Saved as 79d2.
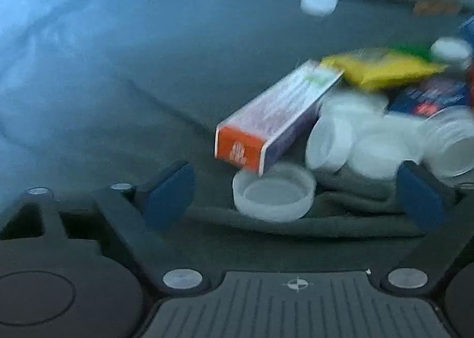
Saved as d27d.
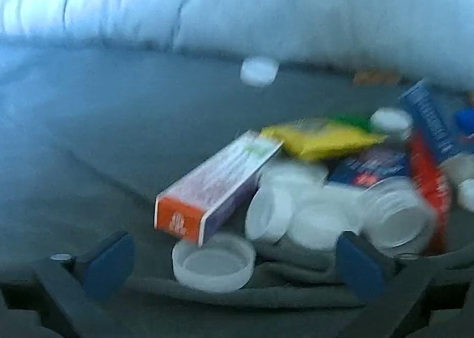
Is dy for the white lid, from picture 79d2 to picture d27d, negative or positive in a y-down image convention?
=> positive
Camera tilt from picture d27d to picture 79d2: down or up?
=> down
